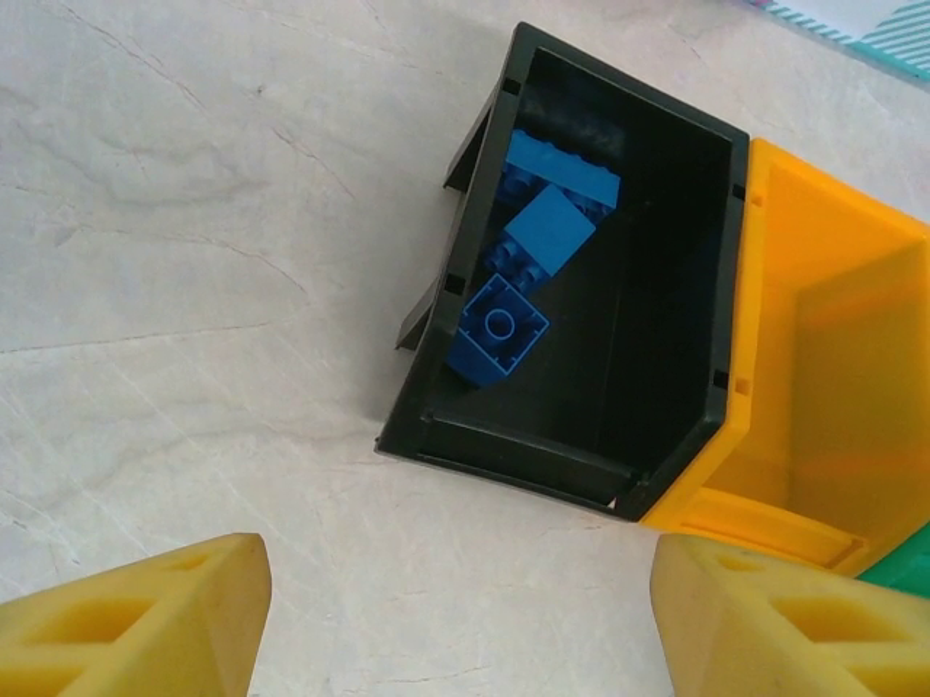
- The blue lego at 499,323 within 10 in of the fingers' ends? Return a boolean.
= True
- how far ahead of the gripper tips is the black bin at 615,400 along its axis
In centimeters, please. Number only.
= 17.4
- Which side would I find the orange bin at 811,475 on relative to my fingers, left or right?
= right
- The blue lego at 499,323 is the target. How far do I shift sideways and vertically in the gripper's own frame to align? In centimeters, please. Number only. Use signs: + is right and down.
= [1.8, 2.6]
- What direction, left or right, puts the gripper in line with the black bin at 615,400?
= right
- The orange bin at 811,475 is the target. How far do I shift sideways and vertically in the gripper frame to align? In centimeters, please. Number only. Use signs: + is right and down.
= [19.0, 12.1]
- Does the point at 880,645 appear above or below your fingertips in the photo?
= Below
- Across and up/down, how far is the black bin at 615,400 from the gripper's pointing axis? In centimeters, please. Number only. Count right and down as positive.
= [7.8, 7.3]
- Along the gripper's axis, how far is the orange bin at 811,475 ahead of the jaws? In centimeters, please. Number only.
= 17.4
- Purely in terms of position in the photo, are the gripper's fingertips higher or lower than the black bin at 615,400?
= Lower
